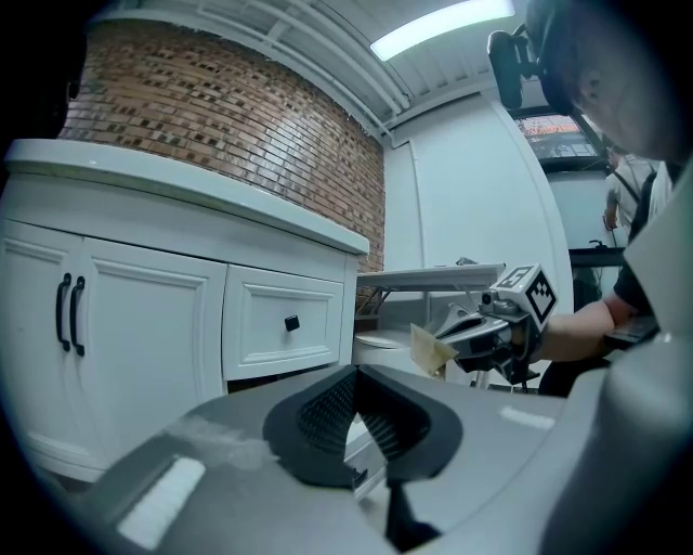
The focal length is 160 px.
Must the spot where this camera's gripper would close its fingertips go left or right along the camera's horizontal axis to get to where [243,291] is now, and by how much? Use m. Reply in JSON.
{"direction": "left", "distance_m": 0.215}

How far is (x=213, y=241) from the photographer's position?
247 millimetres

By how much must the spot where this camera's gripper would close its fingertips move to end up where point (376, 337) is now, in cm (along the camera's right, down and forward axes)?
(12.4, 23.7, 67.1)

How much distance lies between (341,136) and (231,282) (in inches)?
54.74

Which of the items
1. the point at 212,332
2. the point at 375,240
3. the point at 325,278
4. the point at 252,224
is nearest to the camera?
the point at 212,332

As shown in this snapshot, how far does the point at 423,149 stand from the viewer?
3.780 feet

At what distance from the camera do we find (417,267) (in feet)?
3.63

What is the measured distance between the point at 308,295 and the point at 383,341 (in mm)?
469

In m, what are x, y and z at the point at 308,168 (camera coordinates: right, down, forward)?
(-0.248, -0.664, 0.854)

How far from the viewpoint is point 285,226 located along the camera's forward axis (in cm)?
32.4

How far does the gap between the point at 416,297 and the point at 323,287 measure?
821 mm

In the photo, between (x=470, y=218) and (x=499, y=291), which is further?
(x=470, y=218)

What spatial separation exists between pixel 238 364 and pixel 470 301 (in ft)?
2.82

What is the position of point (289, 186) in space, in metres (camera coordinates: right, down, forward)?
(-0.321, -0.496, 0.781)

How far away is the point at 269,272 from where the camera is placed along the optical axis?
1.058 feet

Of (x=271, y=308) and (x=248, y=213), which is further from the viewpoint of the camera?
(x=271, y=308)

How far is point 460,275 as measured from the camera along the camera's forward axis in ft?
1.67

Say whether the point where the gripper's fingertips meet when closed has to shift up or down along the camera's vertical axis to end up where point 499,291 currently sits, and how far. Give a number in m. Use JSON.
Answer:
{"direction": "up", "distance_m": 0.036}

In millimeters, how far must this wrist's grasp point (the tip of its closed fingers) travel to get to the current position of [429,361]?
111

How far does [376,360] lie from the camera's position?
2.217ft

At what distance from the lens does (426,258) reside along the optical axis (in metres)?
1.06

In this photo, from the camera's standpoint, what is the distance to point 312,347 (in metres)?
0.40

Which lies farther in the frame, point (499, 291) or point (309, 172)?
point (309, 172)

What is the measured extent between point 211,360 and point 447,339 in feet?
1.28

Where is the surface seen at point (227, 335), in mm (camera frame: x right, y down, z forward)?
(-231, 107, 260)

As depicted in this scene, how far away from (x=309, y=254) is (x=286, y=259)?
6.1cm

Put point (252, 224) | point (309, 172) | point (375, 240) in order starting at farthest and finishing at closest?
point (375, 240), point (309, 172), point (252, 224)
